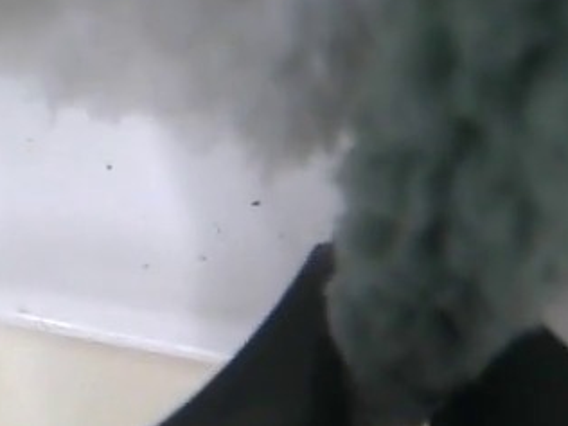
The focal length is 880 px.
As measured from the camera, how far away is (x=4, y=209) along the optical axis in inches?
7.24

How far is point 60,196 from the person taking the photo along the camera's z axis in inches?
7.02

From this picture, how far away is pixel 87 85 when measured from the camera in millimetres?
176

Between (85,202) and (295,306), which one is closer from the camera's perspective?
(295,306)

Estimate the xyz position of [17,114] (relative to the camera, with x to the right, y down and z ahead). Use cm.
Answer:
(-5.4, -2.0, 18.4)

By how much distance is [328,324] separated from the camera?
0.094m

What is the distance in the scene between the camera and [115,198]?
0.566ft

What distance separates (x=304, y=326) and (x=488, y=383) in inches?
0.81

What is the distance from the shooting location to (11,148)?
18.5cm

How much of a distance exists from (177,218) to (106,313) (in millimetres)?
21

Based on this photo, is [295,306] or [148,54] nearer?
[295,306]

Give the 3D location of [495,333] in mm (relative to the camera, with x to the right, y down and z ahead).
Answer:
(21, 12, 90)

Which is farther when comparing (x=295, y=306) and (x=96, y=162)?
(x=96, y=162)

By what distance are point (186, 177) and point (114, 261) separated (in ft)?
0.069

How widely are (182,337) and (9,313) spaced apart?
3.8cm

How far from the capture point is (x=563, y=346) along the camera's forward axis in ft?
0.285

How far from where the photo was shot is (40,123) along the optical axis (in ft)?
0.595

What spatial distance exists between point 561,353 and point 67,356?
0.112 metres

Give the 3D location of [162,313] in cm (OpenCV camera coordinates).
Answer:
(-2.1, 1.8, 16.4)

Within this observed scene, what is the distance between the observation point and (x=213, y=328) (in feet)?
0.524
